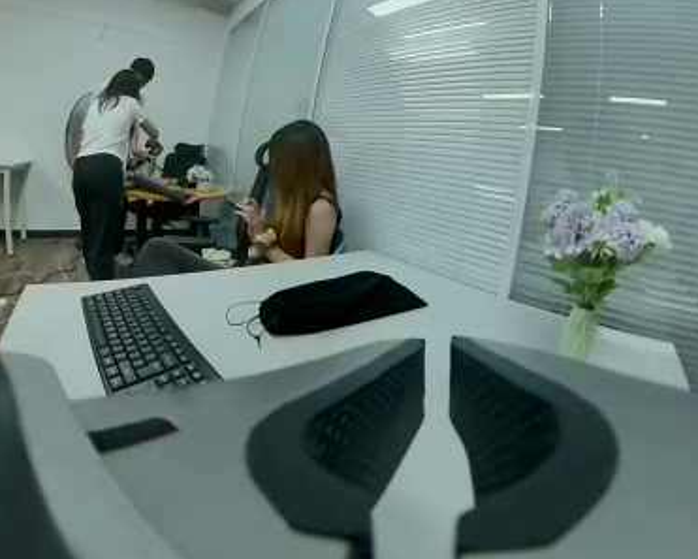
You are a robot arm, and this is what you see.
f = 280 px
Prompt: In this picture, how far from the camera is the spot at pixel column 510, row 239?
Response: 26.0 inches

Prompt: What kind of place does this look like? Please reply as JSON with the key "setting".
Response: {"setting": "office"}

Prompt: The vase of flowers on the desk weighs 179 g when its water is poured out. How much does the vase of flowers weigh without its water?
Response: 179 g

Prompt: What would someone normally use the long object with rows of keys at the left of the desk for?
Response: It is a keyboard, normally used for typing text and commands into a computer.

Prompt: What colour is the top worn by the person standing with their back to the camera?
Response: The standing person's top is white.

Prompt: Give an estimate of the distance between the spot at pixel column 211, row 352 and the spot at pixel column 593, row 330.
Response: 23.9 inches

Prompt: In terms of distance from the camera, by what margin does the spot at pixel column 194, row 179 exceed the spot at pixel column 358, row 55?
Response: 36.3 inches

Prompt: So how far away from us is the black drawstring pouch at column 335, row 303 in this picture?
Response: 23.6 inches

